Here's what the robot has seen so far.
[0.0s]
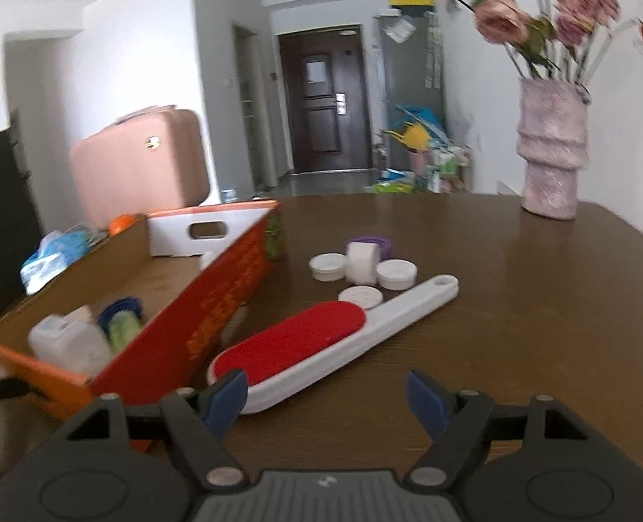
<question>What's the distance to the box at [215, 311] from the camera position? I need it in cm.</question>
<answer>28.4 cm.</answer>
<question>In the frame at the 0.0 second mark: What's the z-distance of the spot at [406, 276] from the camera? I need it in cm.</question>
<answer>33.1 cm.</answer>
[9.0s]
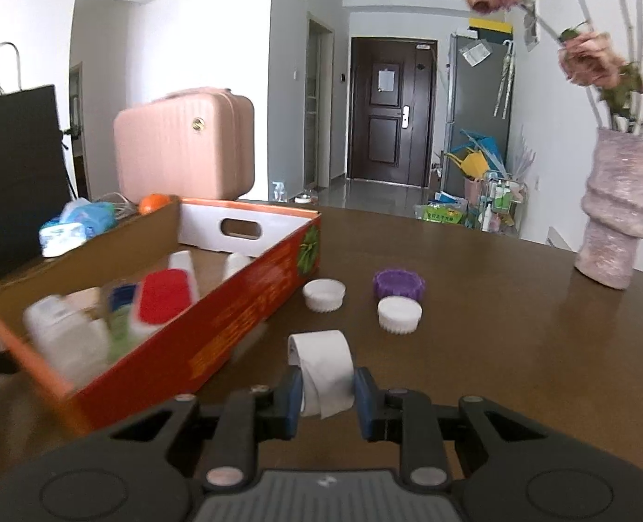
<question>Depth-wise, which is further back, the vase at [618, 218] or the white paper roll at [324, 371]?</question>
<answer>The vase.</answer>
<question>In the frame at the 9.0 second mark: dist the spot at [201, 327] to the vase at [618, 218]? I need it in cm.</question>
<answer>54.4 cm.</answer>
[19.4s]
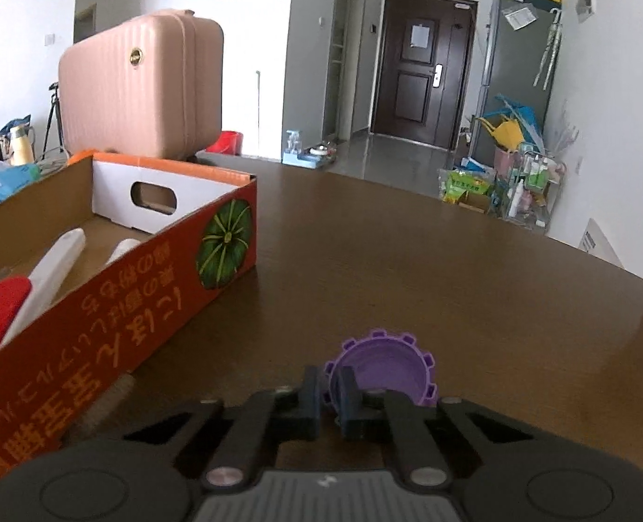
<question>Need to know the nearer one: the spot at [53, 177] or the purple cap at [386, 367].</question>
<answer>The purple cap at [386, 367].</answer>
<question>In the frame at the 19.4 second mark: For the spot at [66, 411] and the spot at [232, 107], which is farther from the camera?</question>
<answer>The spot at [232, 107].</answer>
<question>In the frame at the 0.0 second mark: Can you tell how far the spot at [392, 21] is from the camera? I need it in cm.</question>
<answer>244.3 cm.</answer>
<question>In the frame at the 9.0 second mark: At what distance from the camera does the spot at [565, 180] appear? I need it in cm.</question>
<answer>115.9 cm.</answer>
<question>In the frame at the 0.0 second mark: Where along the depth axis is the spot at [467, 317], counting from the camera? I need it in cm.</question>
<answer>28.6 cm.</answer>
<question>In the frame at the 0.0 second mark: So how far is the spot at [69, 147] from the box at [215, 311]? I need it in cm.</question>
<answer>384.9 cm.</answer>
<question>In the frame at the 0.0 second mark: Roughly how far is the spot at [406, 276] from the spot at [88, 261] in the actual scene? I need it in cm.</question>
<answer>38.3 cm.</answer>
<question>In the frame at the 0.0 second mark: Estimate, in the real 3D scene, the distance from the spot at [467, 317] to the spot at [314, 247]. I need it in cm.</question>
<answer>23.9 cm.</answer>
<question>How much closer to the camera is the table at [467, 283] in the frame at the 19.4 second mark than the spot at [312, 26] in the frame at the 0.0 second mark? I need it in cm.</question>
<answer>375.0 cm.</answer>
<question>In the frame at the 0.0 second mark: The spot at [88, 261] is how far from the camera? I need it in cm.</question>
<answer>37.0 cm.</answer>
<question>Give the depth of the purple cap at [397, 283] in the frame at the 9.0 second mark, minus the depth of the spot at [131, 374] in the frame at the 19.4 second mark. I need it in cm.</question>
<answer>18.8 cm.</answer>
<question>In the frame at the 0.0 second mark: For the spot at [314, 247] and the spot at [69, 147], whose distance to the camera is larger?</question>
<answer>The spot at [69, 147].</answer>
